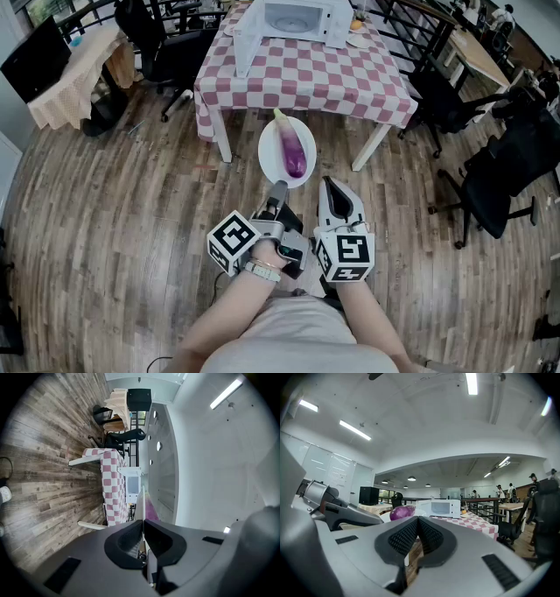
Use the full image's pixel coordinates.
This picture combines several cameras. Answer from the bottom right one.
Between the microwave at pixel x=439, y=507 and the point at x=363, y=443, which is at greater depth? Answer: The point at x=363, y=443.
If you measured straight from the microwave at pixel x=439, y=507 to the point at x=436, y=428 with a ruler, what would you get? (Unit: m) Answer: I get 2.677 m.
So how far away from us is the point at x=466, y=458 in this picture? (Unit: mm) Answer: Depth: 1630 mm.
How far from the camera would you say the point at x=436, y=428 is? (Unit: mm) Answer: It's 2042 mm away.
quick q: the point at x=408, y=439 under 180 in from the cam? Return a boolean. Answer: True
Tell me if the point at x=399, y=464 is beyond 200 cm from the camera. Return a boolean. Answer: True
